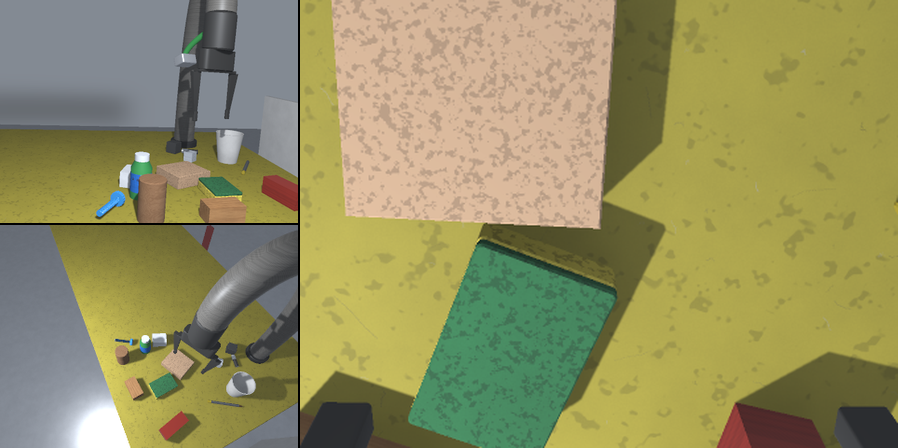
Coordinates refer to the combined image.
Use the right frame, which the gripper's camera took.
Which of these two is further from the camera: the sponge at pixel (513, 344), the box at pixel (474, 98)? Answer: The sponge, by depth.
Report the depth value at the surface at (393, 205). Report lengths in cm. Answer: It's 25.6 centimetres away.
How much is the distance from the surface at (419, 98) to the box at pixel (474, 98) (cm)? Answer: Estimated: 1.9 centimetres.
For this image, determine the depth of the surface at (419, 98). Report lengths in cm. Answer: 24.2 centimetres or so.
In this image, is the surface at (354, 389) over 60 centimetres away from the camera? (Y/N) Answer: N
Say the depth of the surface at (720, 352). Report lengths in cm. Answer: Approximately 31.9 centimetres.
